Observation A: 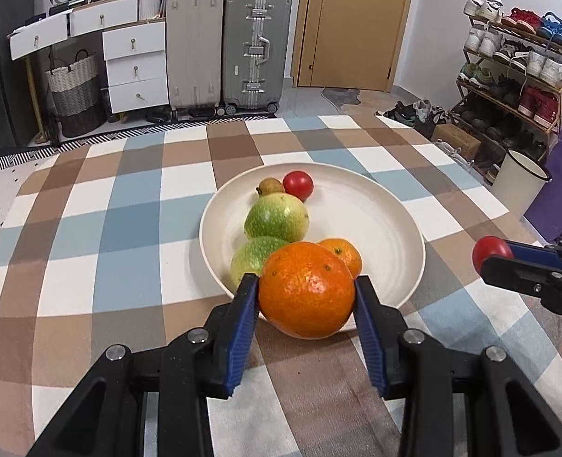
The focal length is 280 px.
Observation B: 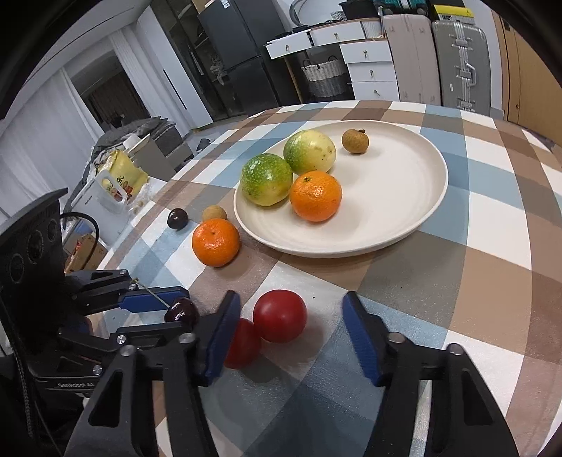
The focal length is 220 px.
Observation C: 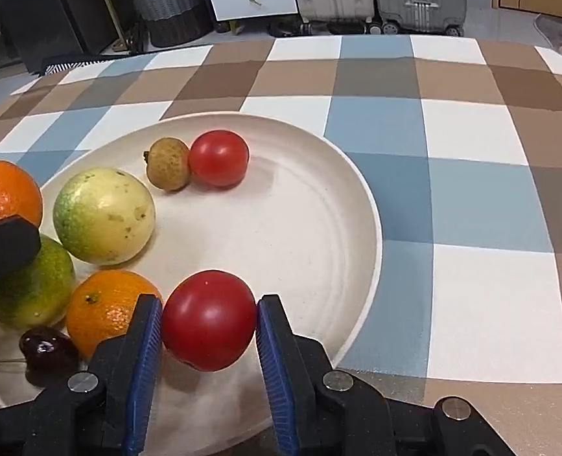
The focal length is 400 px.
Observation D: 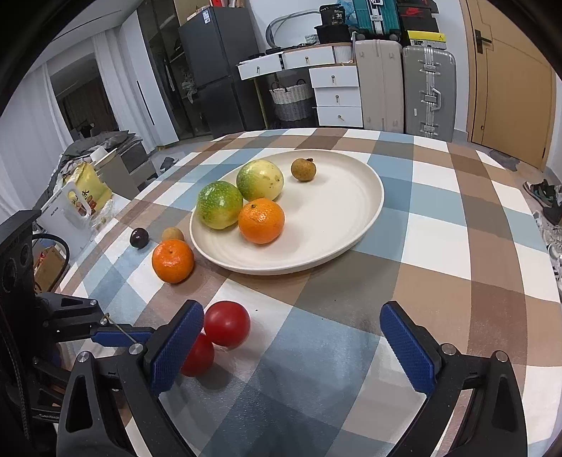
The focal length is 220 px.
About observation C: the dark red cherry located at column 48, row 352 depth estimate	149 millimeters
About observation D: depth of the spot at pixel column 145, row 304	194 millimeters
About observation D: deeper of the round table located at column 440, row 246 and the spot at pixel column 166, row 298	the spot at pixel column 166, row 298
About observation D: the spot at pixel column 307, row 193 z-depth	261 millimeters
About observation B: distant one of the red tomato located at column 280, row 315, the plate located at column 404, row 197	the plate
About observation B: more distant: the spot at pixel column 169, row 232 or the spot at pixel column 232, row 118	the spot at pixel column 232, row 118
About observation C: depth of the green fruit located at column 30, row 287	152 millimeters
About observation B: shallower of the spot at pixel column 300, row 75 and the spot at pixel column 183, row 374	the spot at pixel column 183, row 374
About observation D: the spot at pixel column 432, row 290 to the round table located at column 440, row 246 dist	52 millimeters
